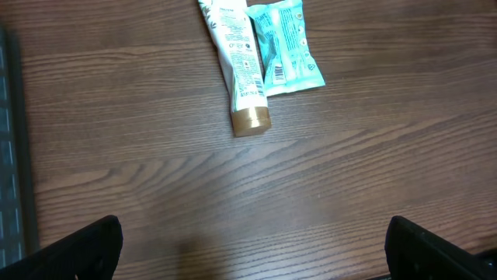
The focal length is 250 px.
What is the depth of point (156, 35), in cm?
34.9
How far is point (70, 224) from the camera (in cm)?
31.6
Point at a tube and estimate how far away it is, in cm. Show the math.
Position in the image: (227, 19)
Opposite edges: (221, 68), (258, 60)
Span in the image = sqrt((258 - 221)^2 + (68 - 60)^2) = 38 px
Physical span: about 5.0 cm
Depth = focal length * physical span / span in the image = 250 * 5.0 / 38 = 32.9 cm
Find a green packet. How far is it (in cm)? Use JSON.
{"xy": [293, 75], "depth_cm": 34.1}
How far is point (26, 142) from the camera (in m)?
0.31
